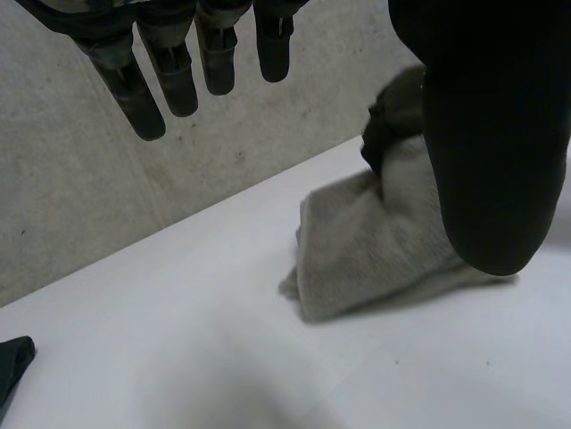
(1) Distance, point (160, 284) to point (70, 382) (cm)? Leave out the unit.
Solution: 15.7
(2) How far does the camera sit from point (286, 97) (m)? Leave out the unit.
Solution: 0.819
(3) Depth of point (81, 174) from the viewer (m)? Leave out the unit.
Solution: 0.610
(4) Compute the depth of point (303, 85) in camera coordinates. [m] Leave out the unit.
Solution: 0.839
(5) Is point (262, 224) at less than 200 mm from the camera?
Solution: no
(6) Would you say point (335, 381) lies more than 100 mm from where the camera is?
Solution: yes
